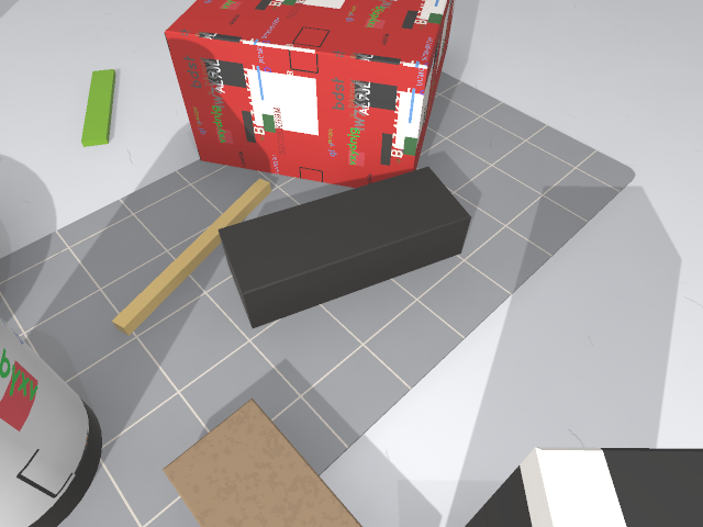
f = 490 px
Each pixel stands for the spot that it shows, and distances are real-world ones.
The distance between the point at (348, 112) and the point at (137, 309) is 6 in.
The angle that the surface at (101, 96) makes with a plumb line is 90°.
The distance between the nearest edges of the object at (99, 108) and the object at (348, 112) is 3 in.
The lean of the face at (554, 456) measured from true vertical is 89°.
